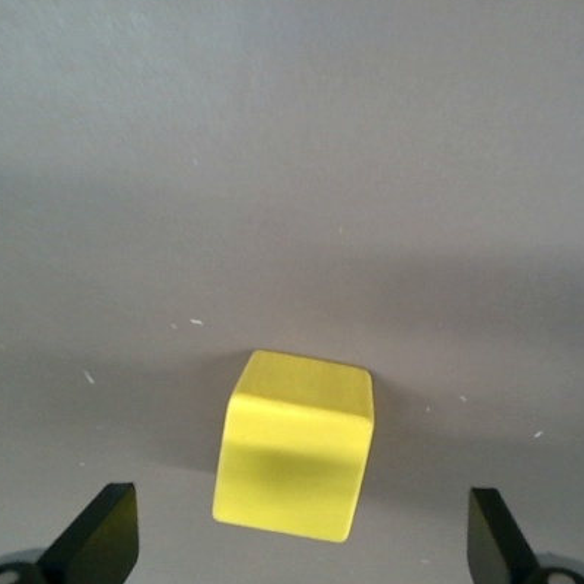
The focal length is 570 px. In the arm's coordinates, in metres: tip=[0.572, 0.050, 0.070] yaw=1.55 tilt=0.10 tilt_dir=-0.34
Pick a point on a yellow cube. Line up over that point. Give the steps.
Yellow cube: at (301, 413)
Going straight down, the gripper lands at: (315, 456)
Error right in the image ≈ -0.004 m
Error up in the image ≈ 0.015 m
Image right, in the arm's axes = (cos(yaw), sin(yaw)) = (cos(1.55), sin(1.55)) = (0.021, 1.000)
Image up, in the arm's axes = (-sin(yaw), cos(yaw)) = (-1.000, 0.021)
Move = error right × image right + error up × image up = -0.004 × (0.021, 1.000) + 0.015 × (-1.000, 0.021) = (-0.015, -0.004) m
Goal = tip + move = (0.572, 0.050) + (-0.015, -0.004) = (0.557, 0.046) m
Length of the move = √((-0.015)² + (-0.004)²) = 0.016 m
Lined up before moving (within 0.02 m)? 0.016 < 0.02, so yes
